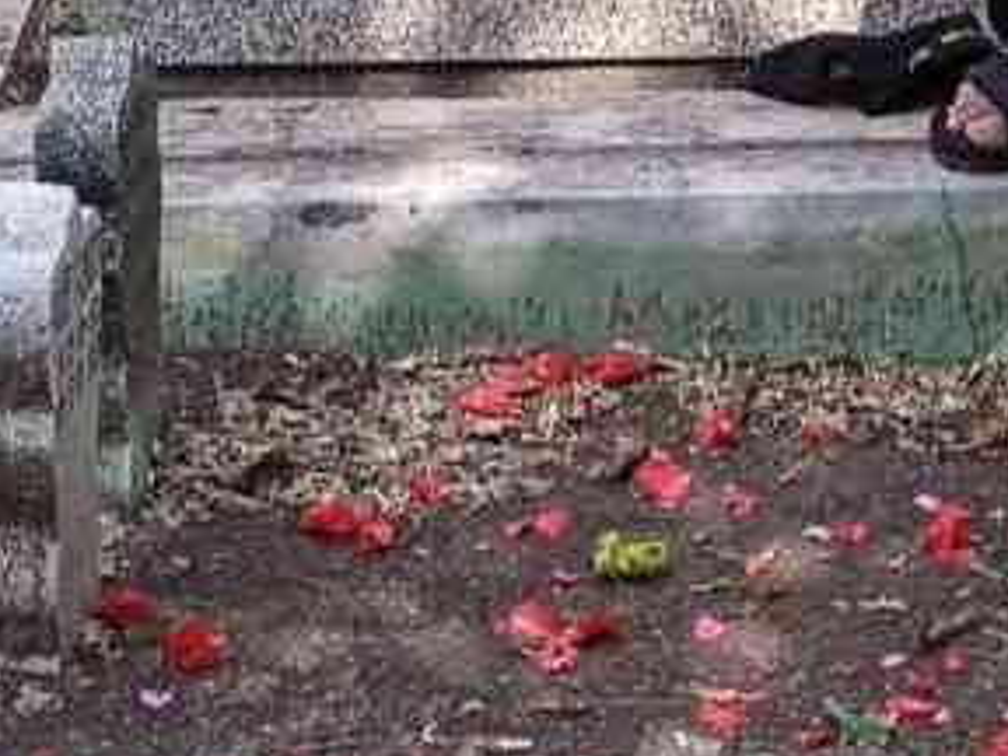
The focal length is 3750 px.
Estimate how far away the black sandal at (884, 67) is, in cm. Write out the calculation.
Opposite edges: (746, 81), (992, 51)
Actual span: about 28.5 cm
Apparent span = sqrt((992 - 746)^2 + (81 - 51)^2) = 248 px
Distance from the camera = focal length * actual span / apparent span = 3750 * 28.5 / 248 = 430.9 cm
